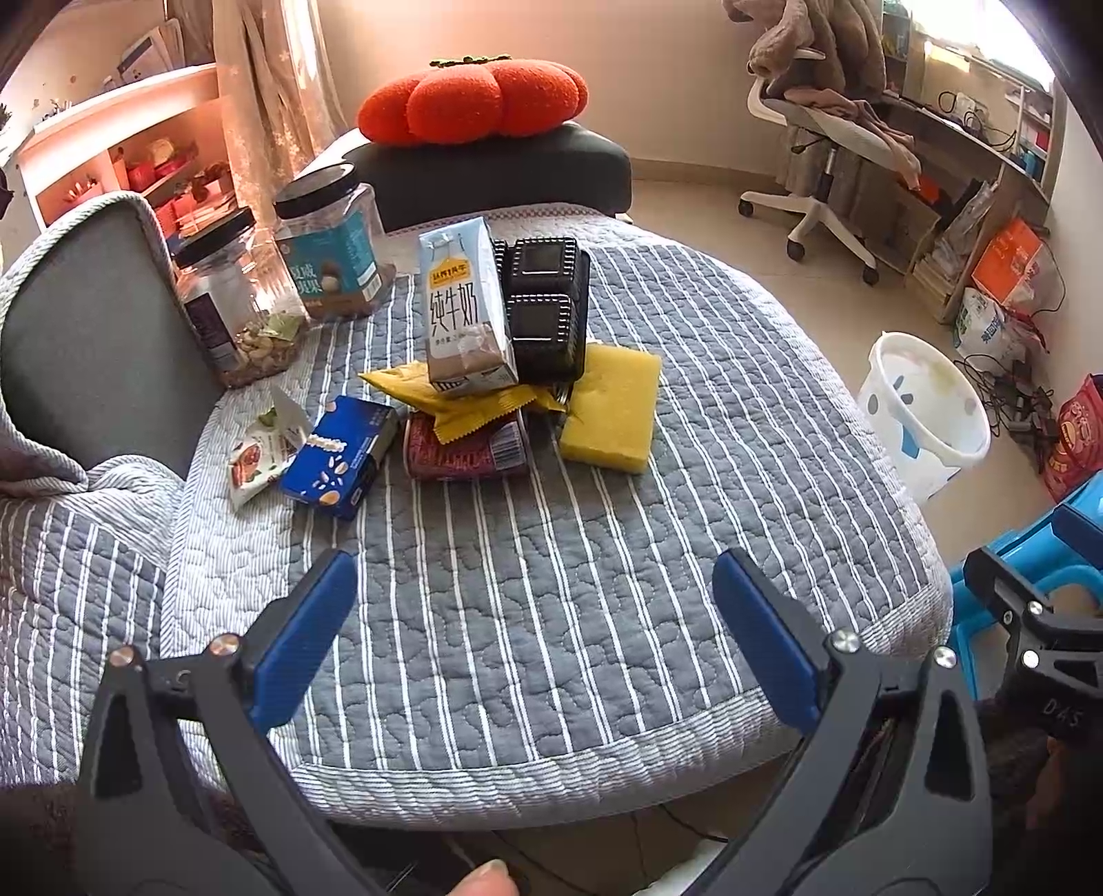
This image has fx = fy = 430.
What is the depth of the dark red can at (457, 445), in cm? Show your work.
Real size ≈ 8.1 cm
Edge pixels: (402, 446), (528, 445)
Apparent size = √((528 - 402)² + (446 - 445)²) = 126 px
Depth = focal length · real size / apparent size = 430 · 8.1 / 126 = 27.6 cm
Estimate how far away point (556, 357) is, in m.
0.273
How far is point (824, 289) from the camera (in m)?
0.975
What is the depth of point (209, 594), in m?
0.231
